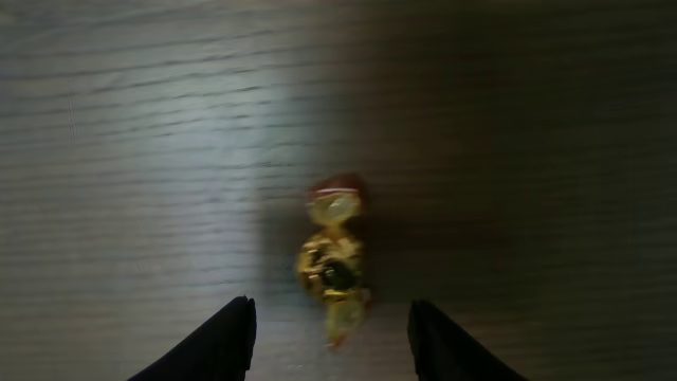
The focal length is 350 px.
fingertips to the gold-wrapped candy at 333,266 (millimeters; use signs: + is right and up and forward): -1, 6, 8
